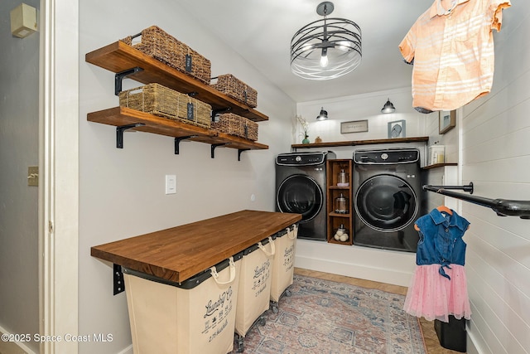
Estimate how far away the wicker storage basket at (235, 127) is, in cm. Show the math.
Endpoints: (213, 122), (258, 134)
Real size: about 36.7 cm
Apparent size = sqrt((258 - 213)^2 + (134 - 122)^2) = 47 px
Focal length: about 240 px
Depth = focal length * real size / apparent size = 240 * 36.7 / 47 = 187.4 cm
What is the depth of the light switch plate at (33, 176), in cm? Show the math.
Endpoints: (33, 166), (32, 186)
Real size: about 11.1 cm
Apparent size = sqrt((33 - 32)^2 + (186 - 166)^2) = 20 px
Depth = focal length * real size / apparent size = 240 * 11.1 / 20 = 133.2 cm
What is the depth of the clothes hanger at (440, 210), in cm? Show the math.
Endpoints: (414, 226), (450, 209)
Real size: about 27.2 cm
Apparent size = sqrt((450 - 414)^2 + (226 - 209)^2) = 40 px
Depth = focal length * real size / apparent size = 240 * 27.2 / 40 = 163.2 cm
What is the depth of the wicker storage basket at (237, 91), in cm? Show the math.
Endpoints: (211, 78), (257, 101)
Real size: about 41.8 cm
Apparent size = sqrt((257 - 211)^2 + (101 - 78)^2) = 51 px
Depth = focal length * real size / apparent size = 240 * 41.8 / 51 = 196.7 cm
